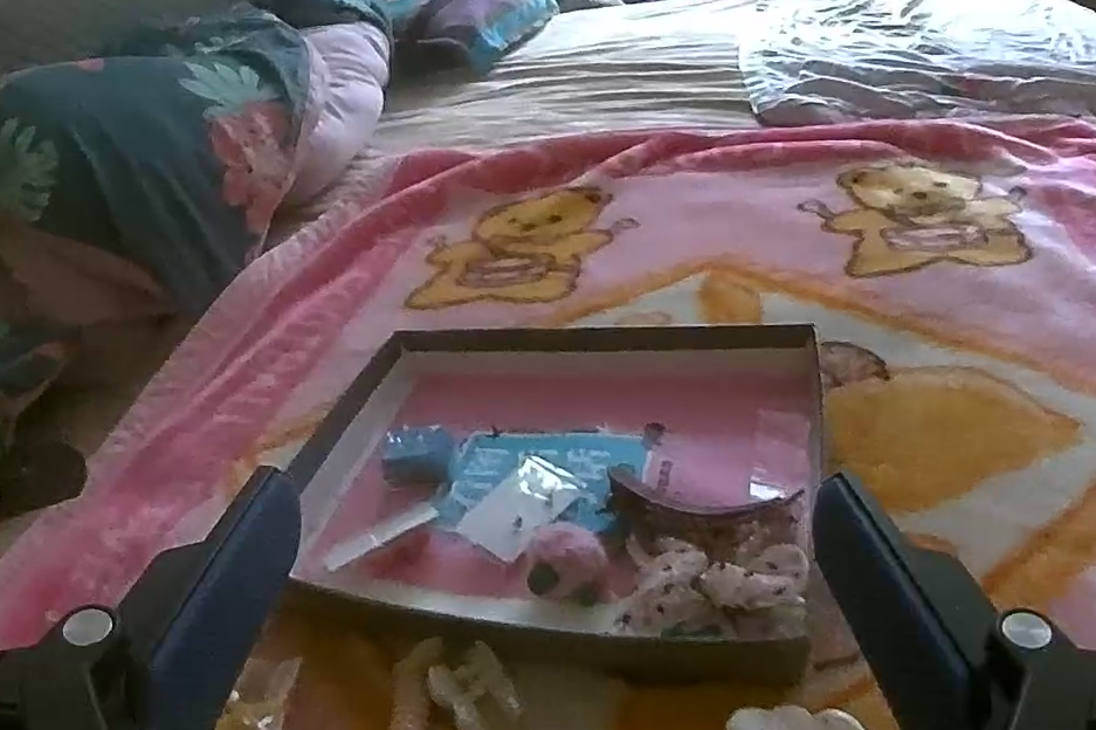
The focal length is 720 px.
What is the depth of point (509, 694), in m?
0.276
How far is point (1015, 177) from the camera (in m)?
0.596
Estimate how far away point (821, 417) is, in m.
0.359
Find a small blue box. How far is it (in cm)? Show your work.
Pixel: (416, 458)
Edge pixels: (381, 455), (453, 455)
Apparent size = 453 − 381 = 72 px
True size ≈ 4.4 cm
Distance = focal length × true size / apparent size = 720 × 4.4 / 72 = 44.0 cm
